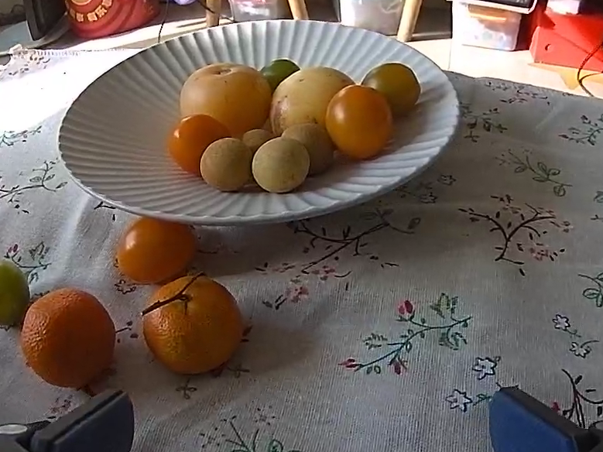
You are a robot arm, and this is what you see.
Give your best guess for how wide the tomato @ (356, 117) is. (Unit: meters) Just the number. 0.031
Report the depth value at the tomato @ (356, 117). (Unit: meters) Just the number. 0.262
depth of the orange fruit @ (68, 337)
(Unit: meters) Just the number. 0.196
